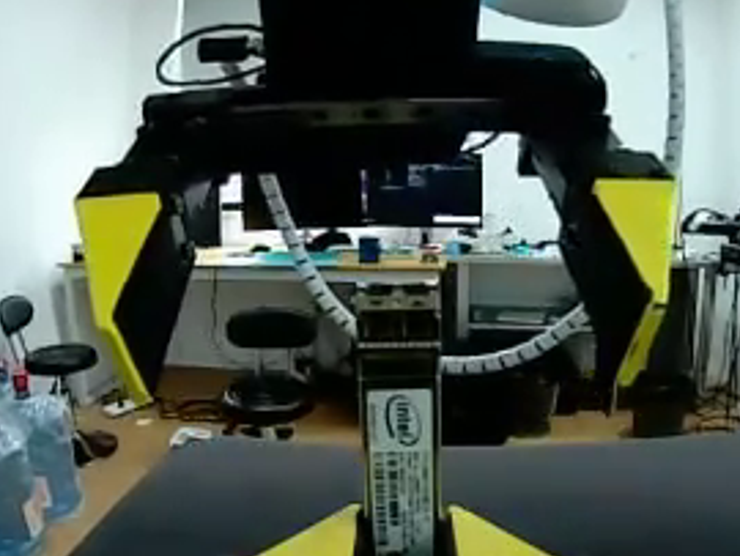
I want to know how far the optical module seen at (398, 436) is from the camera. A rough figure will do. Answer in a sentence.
Seen from the camera, the optical module seen at (398, 436) lies at a depth of 0.1m.
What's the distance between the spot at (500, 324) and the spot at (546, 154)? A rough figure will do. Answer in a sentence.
The real-world distance between the spot at (500, 324) and the spot at (546, 154) is approximately 2.5m.
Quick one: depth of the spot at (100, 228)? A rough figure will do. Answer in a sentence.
Along the camera's viewing axis, the spot at (100, 228) is 0.1m out.
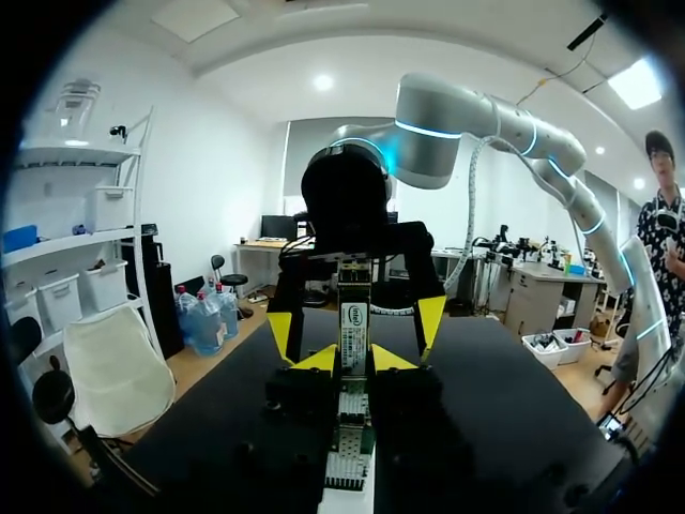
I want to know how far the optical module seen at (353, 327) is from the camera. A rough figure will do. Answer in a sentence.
Seen from the camera, the optical module seen at (353, 327) lies at a depth of 0.1m.
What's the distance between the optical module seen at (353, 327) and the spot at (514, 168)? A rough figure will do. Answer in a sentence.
The real-world distance between the optical module seen at (353, 327) and the spot at (514, 168) is approximately 3.5m.
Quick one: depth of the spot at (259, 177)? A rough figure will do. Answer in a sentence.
Along the camera's viewing axis, the spot at (259, 177) is 2.9m out.
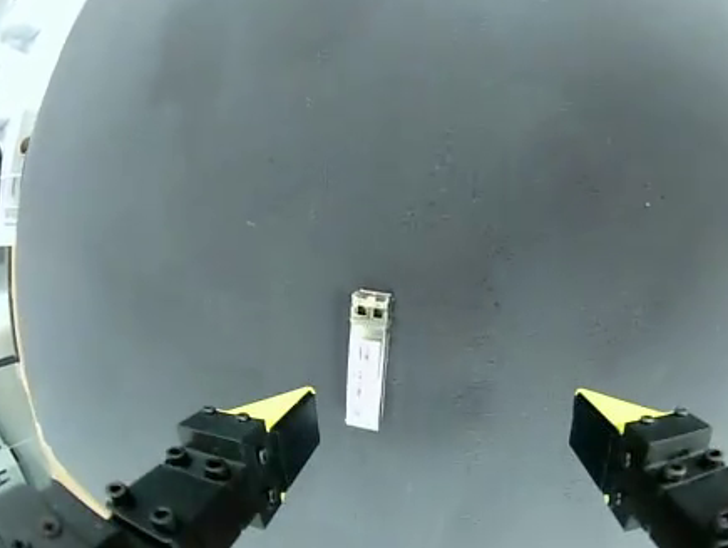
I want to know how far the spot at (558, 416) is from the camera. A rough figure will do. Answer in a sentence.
Seen from the camera, the spot at (558, 416) lies at a depth of 0.1m.
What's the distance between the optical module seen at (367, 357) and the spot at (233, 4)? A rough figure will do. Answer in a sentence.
The real-world distance between the optical module seen at (367, 357) and the spot at (233, 4) is approximately 0.2m.
